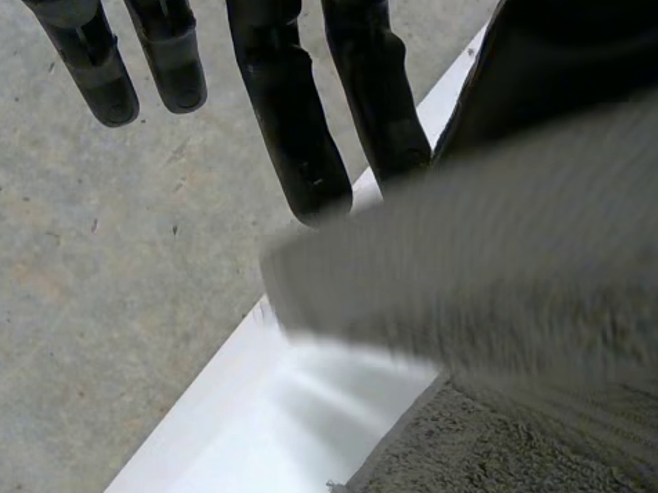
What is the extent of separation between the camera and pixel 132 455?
0.47 m

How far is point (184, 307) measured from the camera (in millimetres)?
488

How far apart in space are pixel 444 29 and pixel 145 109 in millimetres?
333

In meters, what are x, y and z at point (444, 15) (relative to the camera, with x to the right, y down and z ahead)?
(0.128, -0.255, 0.601)

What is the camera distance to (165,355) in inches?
18.90

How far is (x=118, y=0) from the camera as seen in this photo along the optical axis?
475 millimetres

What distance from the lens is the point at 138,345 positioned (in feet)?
1.55

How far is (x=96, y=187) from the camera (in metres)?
0.46

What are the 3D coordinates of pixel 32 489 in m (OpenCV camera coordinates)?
(-0.241, 0.199, 0.439)

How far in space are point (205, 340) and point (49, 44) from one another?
281 mm

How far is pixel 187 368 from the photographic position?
48.6 cm

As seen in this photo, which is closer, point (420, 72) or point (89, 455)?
point (89, 455)

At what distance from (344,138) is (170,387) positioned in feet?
0.96

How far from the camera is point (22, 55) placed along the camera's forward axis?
1.464 feet

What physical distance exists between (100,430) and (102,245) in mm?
157

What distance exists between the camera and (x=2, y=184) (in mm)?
438

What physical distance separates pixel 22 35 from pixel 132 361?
28.3 cm

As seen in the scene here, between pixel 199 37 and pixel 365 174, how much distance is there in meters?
0.20

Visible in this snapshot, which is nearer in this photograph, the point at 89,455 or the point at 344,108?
the point at 89,455

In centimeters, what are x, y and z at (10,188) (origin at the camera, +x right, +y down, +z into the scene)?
(-25.6, -4.6, 44.1)
